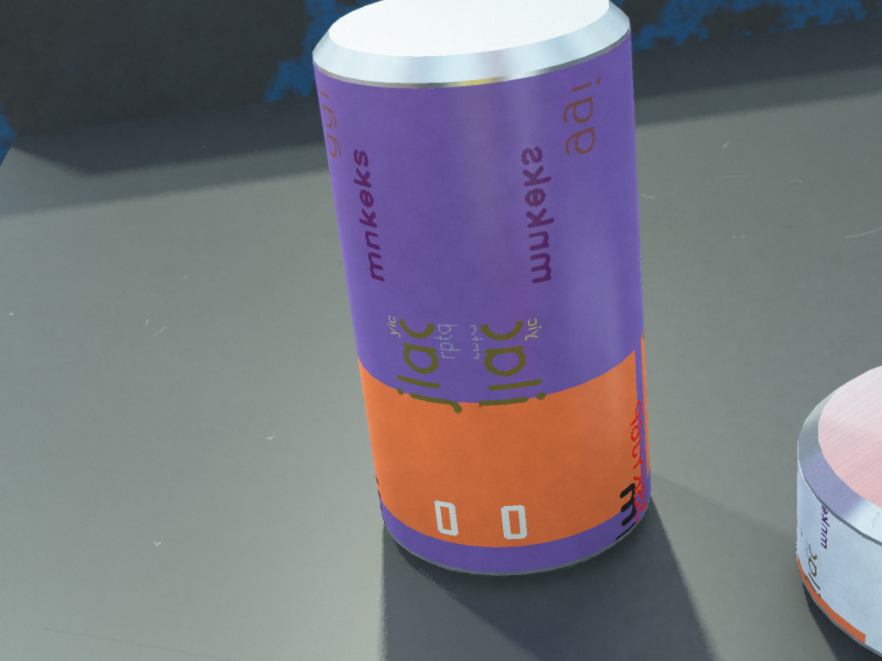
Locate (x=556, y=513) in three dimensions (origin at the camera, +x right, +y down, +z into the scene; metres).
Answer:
(0.025, 0.040, 0.299)

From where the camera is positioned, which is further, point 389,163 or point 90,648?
point 90,648

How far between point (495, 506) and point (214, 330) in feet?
0.575

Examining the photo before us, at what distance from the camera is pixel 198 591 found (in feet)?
1.046

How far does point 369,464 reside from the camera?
0.361m

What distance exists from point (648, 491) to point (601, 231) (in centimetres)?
7.5

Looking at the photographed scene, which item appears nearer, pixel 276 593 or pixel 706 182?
pixel 276 593

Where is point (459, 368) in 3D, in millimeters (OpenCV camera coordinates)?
(4, 8, 283)

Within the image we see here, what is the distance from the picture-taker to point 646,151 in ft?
1.810

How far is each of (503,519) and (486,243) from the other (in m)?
0.066

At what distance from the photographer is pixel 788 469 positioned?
33.8 centimetres

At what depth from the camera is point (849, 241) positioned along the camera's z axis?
454 millimetres

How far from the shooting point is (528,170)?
263mm

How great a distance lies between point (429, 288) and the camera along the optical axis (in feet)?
0.906

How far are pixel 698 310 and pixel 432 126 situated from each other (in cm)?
18.4

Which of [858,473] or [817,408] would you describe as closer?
[858,473]

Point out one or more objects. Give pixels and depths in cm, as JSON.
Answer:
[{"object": "can", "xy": [493, 274], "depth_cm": 27.2}]

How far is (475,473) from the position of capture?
0.294m
